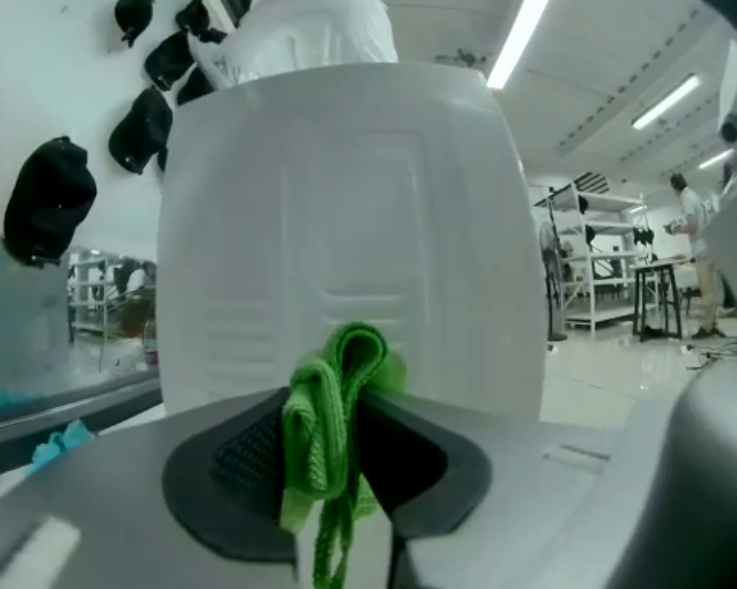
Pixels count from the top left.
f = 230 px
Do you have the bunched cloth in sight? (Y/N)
Y
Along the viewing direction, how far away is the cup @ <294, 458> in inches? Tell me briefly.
I can't spot any cup.
